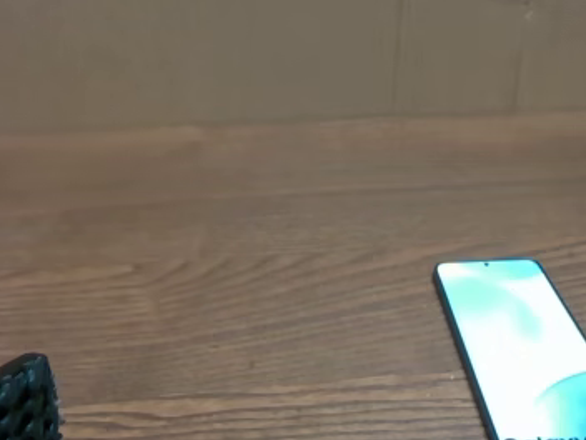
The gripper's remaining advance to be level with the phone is 159 millimetres.
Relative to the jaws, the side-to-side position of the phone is 119 millimetres to the right.
